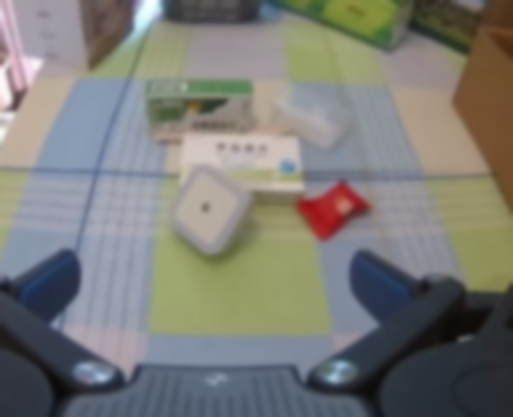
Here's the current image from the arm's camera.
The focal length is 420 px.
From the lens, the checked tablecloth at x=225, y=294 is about 34 centimetres away.
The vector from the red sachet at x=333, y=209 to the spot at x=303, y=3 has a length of 44 centimetres.
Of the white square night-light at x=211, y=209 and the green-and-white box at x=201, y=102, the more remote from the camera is the green-and-white box.
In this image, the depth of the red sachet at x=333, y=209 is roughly 39 centimetres.
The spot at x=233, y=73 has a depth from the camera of 54 centimetres.
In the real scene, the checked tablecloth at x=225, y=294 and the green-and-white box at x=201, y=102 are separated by 20 centimetres, point to point.
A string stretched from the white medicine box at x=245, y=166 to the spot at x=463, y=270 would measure 24 centimetres.
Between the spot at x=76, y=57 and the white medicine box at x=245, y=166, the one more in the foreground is the white medicine box at x=245, y=166.
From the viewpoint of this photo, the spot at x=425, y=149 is 48 centimetres away.
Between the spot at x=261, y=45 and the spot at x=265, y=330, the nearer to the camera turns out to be the spot at x=265, y=330.
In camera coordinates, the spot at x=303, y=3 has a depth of 65 centimetres.
